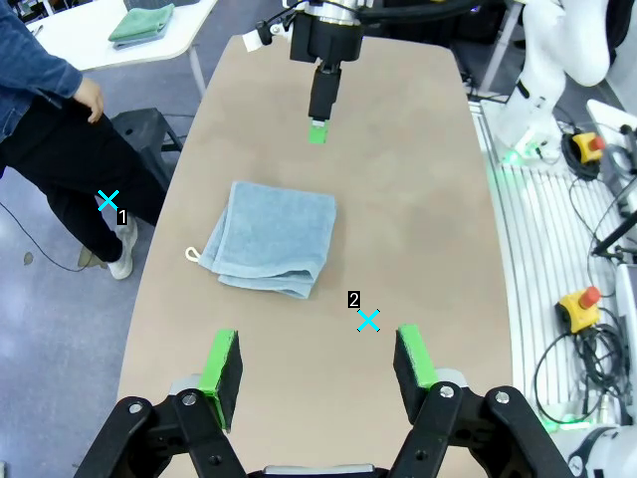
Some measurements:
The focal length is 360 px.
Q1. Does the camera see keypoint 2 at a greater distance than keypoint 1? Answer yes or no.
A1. No

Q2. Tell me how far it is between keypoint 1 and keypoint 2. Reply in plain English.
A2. Estimated: 0.961 meters.

